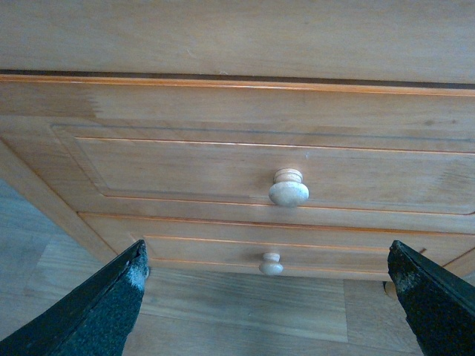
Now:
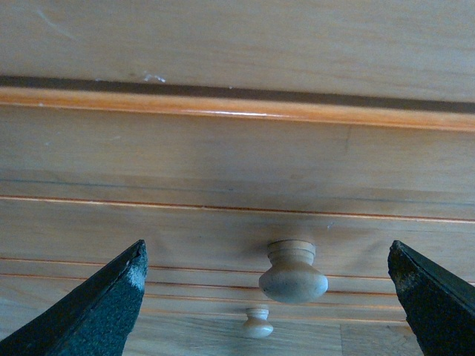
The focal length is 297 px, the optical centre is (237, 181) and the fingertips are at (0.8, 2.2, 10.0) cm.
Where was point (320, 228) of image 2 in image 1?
[302, 158]
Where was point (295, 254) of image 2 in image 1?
[289, 175]
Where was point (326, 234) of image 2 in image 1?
[307, 163]
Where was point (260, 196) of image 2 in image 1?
[267, 134]
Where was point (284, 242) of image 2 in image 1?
[283, 170]
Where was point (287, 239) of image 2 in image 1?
[284, 168]
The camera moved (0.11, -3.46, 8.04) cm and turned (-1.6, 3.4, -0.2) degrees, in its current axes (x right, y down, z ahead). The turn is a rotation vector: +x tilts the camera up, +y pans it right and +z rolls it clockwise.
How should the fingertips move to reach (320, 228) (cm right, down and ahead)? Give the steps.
Match in image 1: (302, 158)
Lens distortion: small
Corrected for the turn = (302, 158) rotated by (1.6, -3.4, 0.2) degrees = (284, 150)
Parallax in y = 150 - 228 = -78 px
Pixels from centre = 150 - 181 = -31 px
Depth = (focal length * move down - pixels from centre * move ahead) / parallax = (297 * (-3.46) - (-31) * 8.04) / (-78) = (-1027.62 - (-249.24)) / (-78) = -778.38 / (-78) = 10.0 cm
Right of the camera = (x - centre x) * depth / focal length = (320 - 237) * 10.0 / 297 = 2.8 cm
Down from the camera = (y - centre y) * depth / focal length = (228 - 181) * 10.0 / 297 = 1.6 cm
From the fingertips = (right, down, depth) - fingertips = (2.8, 1.6, 10.0) - (0.8, 2.2, 10.0) = (2.0, -0.6, 0.0) cm
Between the fingers? yes
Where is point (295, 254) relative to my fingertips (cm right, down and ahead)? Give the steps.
Match in image 1: (289, 175)
Lens distortion: small
Corrected for the turn = (289, 175) rotated by (1.6, -3.4, 0.2) degrees = (271, 167)
Parallax in y = 167 - 254 = -87 px
Pixels from centre = 167 - 181 = -14 px
Depth = (focal length * move down - pixels from centre * move ahead) / parallax = (297 * (-3.46) - (-14) * 8.04) / (-87) = (-1027.62 - (-112.56)) / (-87) = -915.06 / (-87) = 10.5 cm
Right of the camera = (x - centre x) * depth / focal length = (295 - 237) * 10.5 / 297 = 2.1 cm
Down from the camera = (y - centre y) * depth / focal length = (254 - 181) * 10.5 / 297 = 2.6 cm
From the fingertips = (right, down, depth) - fingertips = (2.1, 2.6, 10.5) - (0.8, 2.2, 10.0) = (1.3, 0.4, 0.5) cm
Between the fingers? yes
